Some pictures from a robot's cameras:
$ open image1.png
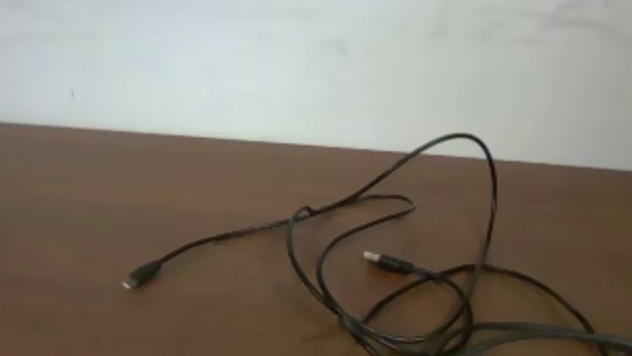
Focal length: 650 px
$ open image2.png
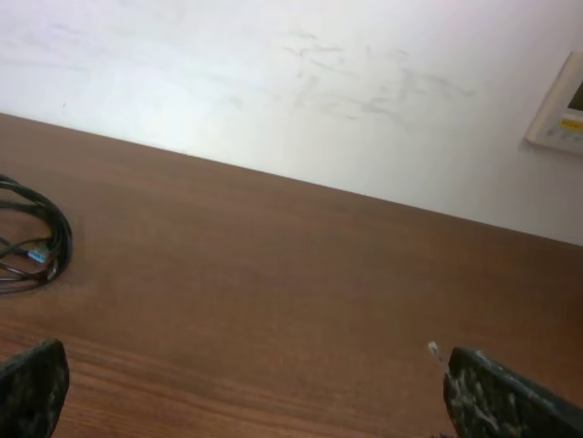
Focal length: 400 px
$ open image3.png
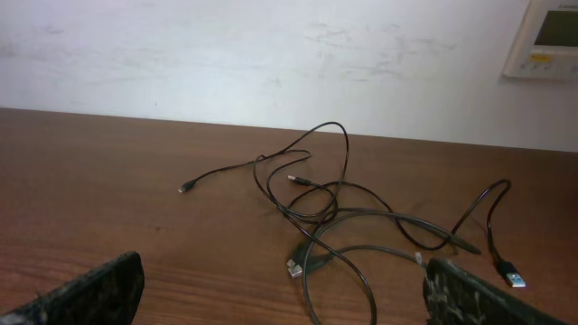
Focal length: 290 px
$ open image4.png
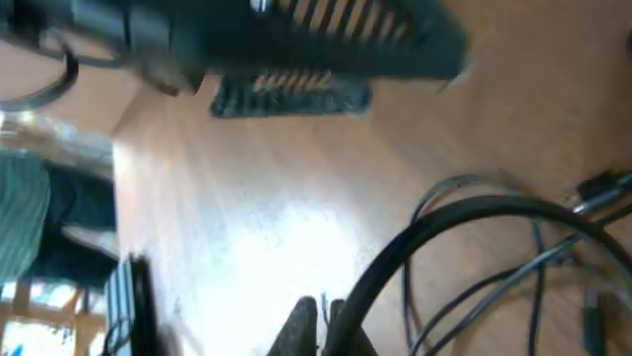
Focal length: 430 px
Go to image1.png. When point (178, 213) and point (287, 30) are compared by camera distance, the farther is point (287, 30).
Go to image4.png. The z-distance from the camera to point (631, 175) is 190 mm.
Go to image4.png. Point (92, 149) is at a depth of 2266 mm.
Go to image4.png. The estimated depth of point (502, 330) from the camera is 210 mm.
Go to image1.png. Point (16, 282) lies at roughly 428 mm from the camera.
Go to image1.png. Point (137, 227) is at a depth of 493 mm.
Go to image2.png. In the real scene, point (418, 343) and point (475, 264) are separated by 210 mm, point to point.
